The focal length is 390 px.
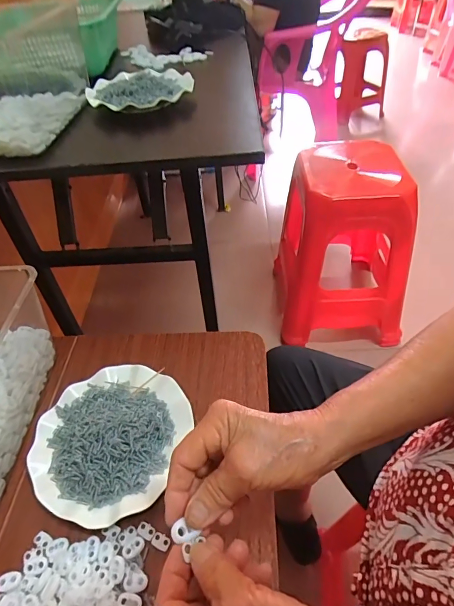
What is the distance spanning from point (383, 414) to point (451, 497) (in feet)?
0.217

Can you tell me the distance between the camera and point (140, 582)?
0.367 meters

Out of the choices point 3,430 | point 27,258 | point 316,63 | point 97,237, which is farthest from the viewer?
point 316,63

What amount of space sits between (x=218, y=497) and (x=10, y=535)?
11.31 inches

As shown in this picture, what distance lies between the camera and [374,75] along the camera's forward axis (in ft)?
7.864

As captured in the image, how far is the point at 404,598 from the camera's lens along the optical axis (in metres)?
0.260

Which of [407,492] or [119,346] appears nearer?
[407,492]

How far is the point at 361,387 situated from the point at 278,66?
74.69 inches

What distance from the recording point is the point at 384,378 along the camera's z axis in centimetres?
29.3

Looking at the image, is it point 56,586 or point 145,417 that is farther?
point 145,417

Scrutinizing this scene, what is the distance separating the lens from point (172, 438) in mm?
453

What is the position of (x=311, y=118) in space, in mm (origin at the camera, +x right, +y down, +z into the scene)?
(456, -999, 2114)

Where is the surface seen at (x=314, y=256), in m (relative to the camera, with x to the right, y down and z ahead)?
(0.226, -0.120, 1.009)

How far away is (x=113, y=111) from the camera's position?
0.635 meters

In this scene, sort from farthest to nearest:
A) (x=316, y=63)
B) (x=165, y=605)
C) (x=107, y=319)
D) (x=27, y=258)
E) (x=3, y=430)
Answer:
(x=316, y=63) → (x=107, y=319) → (x=27, y=258) → (x=3, y=430) → (x=165, y=605)

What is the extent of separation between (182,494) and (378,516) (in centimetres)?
18.1

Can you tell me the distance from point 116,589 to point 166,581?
0.558 ft

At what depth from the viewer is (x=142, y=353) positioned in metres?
0.560

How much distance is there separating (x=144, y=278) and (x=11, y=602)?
141.1 centimetres

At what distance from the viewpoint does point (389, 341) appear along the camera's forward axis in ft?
3.903

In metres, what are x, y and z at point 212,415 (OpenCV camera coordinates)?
(-0.010, 0.079, 0.274)

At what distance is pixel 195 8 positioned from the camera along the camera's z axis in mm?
1030

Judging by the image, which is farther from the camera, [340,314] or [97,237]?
[97,237]
